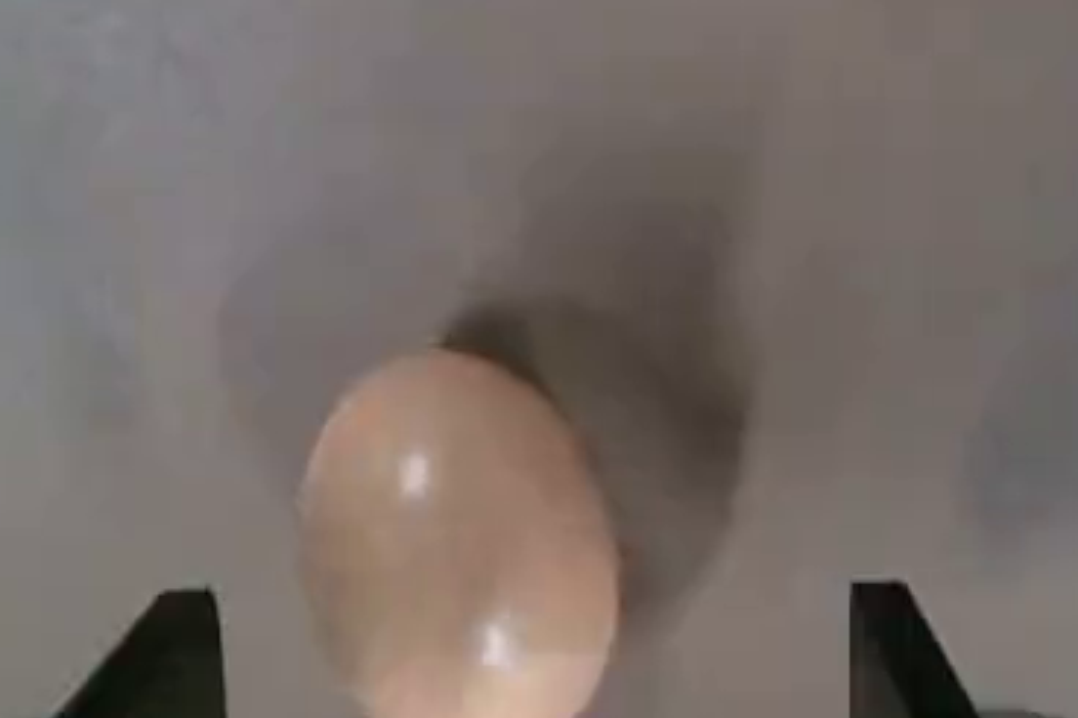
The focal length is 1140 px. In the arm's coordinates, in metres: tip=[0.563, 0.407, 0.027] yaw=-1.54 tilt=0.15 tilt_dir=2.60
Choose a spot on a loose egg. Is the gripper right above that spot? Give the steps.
Loose egg: at (458, 555)
Where the gripper would land: (545, 598)
Error right in the picture ≈ -0.010 m
Error up in the picture ≈ 0.011 m
Picture right, in the arm's axes = (cos(yaw), sin(yaw)) = (cos(-1.54), sin(-1.54)) = (0.031, -1.000)
Picture up, in the arm's axes = (-sin(yaw), cos(yaw)) = (1.000, 0.031)
Move = error right × picture right + error up × picture up = -0.010 × (0.031, -1.000) + 0.011 × (1.000, 0.031) = (0.011, 0.010) m
Target = tip + move = (0.563, 0.407) + (0.011, 0.010) = (0.574, 0.417) m
Distance to move = √(0.011² + 0.010²) = 0.015 m
Lined up (within 0.02 m)? 0.015 < 0.02, so yes
